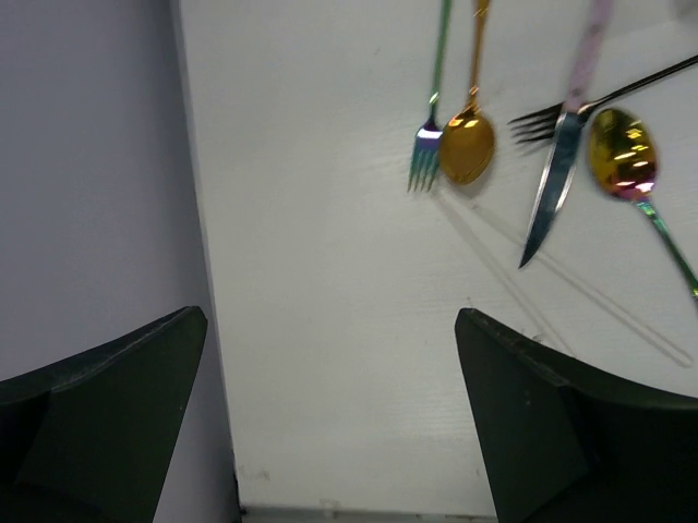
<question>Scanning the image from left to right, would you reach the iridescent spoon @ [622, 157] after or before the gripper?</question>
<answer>After</answer>
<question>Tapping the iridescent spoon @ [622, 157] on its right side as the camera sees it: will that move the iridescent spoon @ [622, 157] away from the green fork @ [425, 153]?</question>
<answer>No</answer>
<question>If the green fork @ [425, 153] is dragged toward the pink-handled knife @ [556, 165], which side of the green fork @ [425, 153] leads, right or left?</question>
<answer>Right</answer>
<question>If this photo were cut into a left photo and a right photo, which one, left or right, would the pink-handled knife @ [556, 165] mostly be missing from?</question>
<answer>Left</answer>
